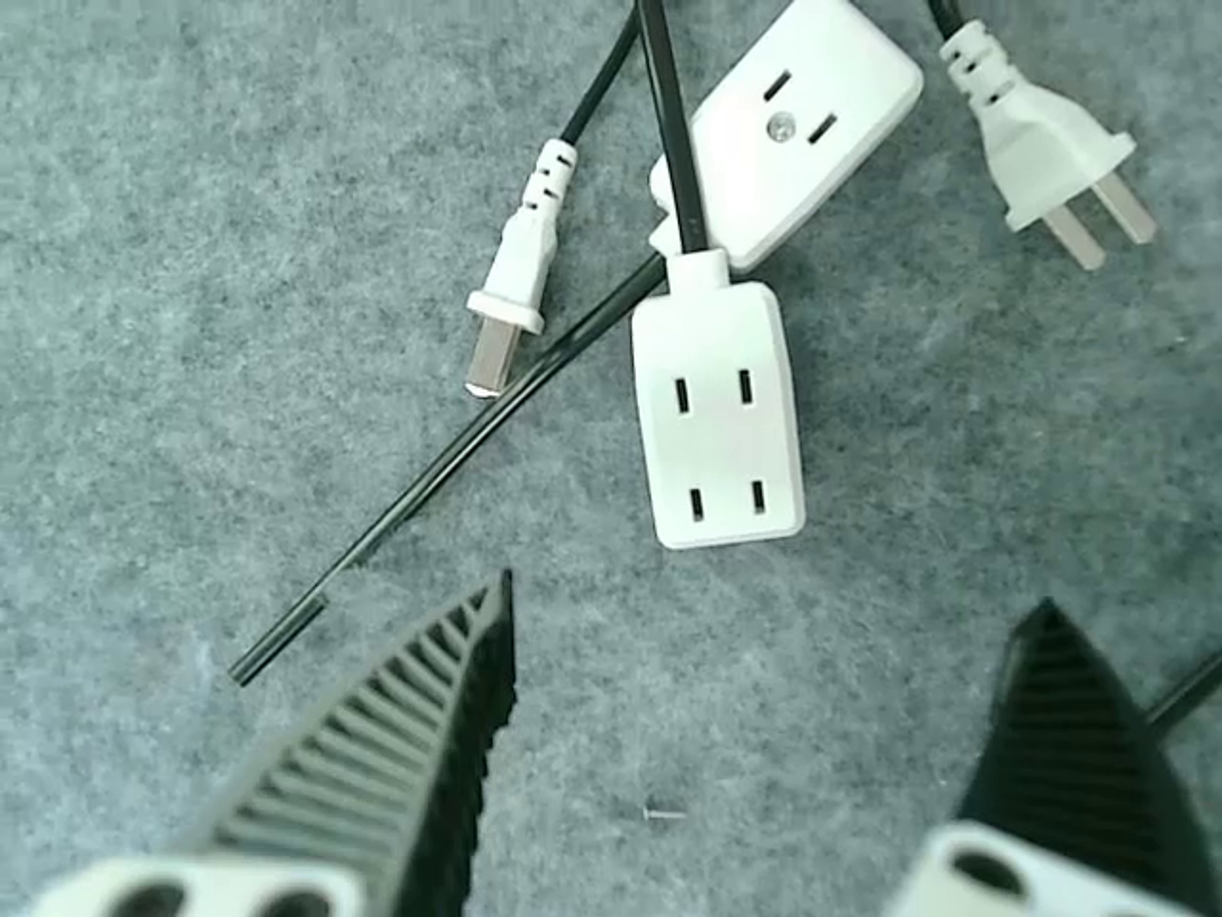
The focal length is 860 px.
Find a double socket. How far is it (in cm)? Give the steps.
Pixel: (716, 415)
Opposite edges: (697, 254), (733, 542)
Apparent size = √((733 − 697)² + (542 − 254)²) = 290 px
Actual size ≈ 5.6 cm
Depth = focal length × actual size / apparent size = 860 × 5.6 / 290 = 16.6 cm
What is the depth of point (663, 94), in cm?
16.5
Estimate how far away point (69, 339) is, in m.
0.199
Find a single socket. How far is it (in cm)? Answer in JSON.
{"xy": [793, 125], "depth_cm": 16.5}
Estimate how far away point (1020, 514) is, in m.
0.183
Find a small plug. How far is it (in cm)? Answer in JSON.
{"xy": [512, 316], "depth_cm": 17.4}
